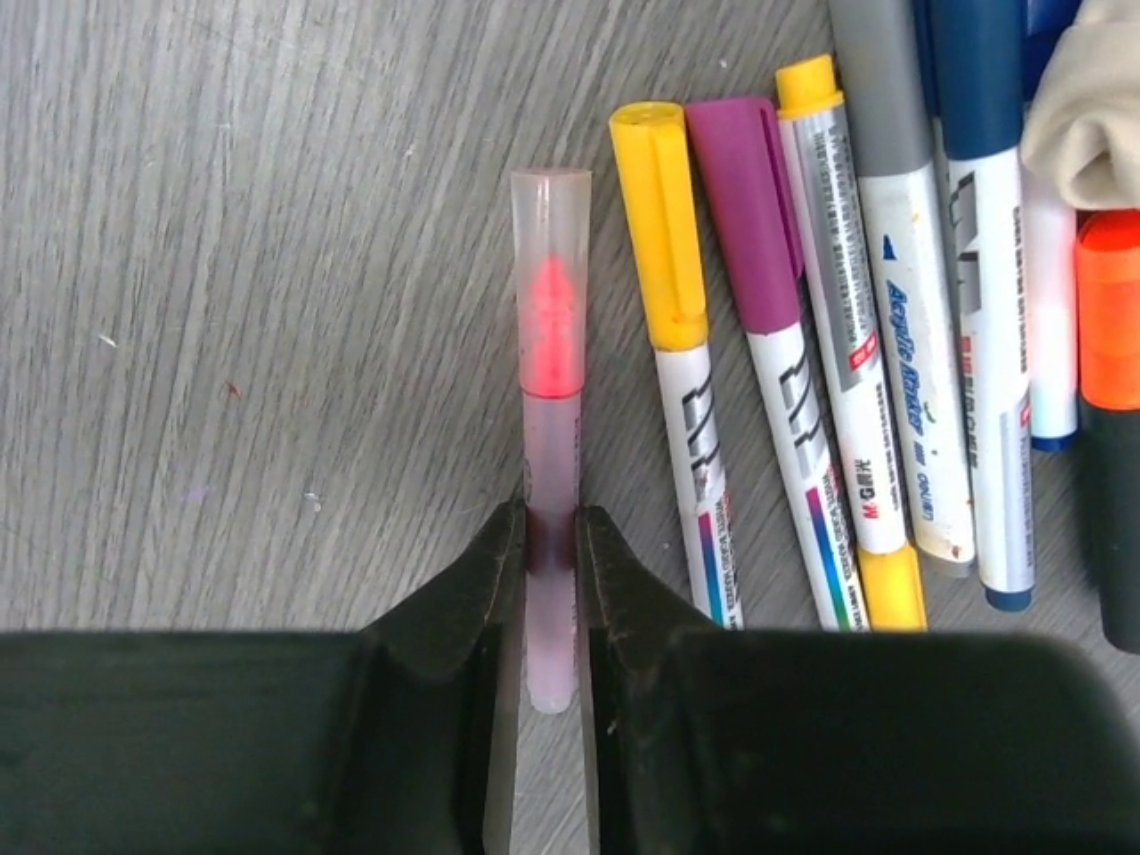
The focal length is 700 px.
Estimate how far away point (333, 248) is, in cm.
12.4
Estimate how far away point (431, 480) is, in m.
0.146
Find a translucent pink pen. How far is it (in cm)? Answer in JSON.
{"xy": [547, 196], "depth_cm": 11.3}
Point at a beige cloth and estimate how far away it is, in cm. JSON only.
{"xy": [1082, 125], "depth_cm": 9.6}
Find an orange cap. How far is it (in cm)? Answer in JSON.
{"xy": [1110, 236], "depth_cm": 11.7}
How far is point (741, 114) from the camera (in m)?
0.111
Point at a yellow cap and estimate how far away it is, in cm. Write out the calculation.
Location: (647, 129)
Opposite edges: (644, 102), (675, 349)
Size in pixels = sqrt((675 - 644)^2 + (349 - 102)^2) = 249 px
Physical size: about 4.2 cm
Depth = focal length * physical size / size in pixels = 700 * 4.2 / 249 = 11.8 cm
